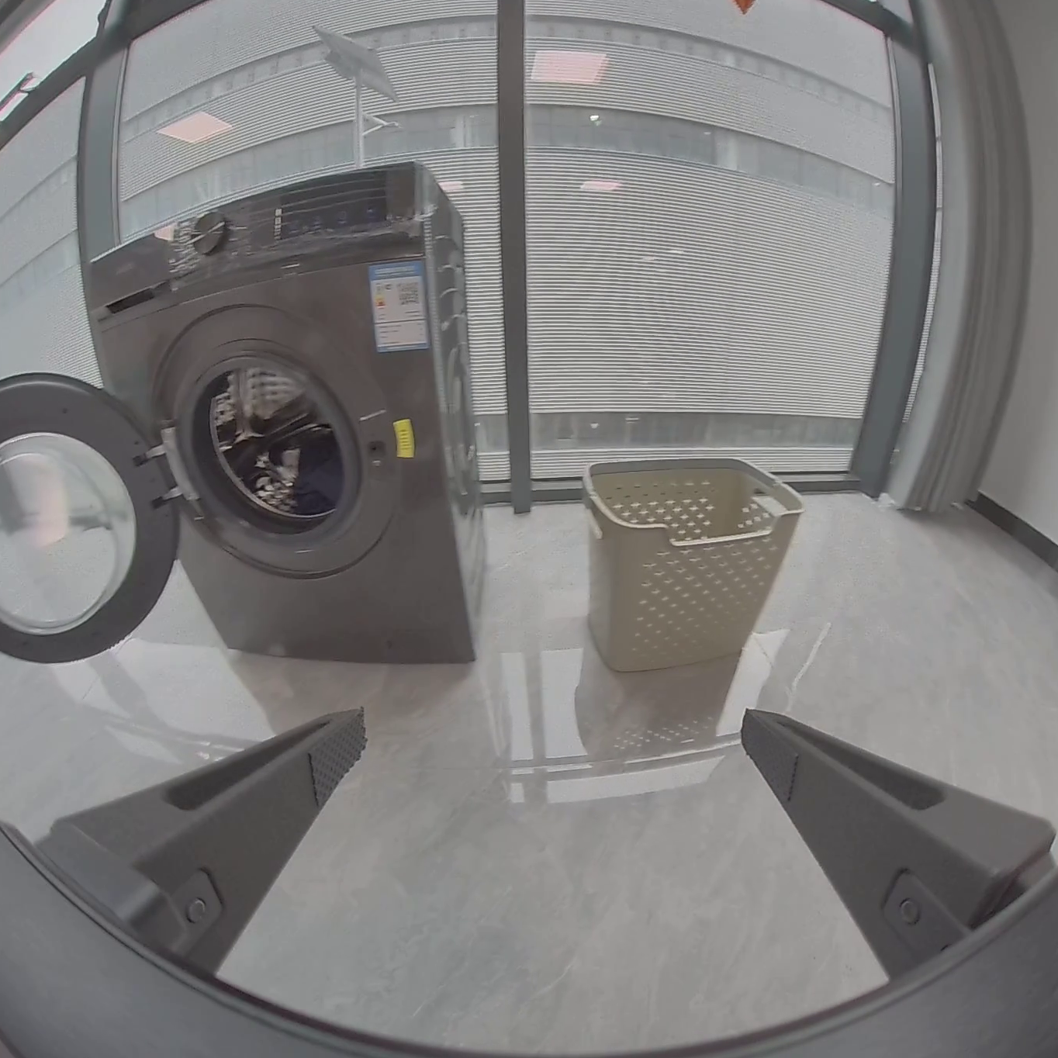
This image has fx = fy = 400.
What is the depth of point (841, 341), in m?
1.23
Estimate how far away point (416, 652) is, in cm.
74.7
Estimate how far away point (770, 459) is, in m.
1.46
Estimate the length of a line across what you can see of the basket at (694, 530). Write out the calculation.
True span ~ 42.2 cm
Endpoints: (692, 458), (699, 663)
Span in the image = sqrt((699 - 692)**2 + (663 - 458)**2) = 205 px
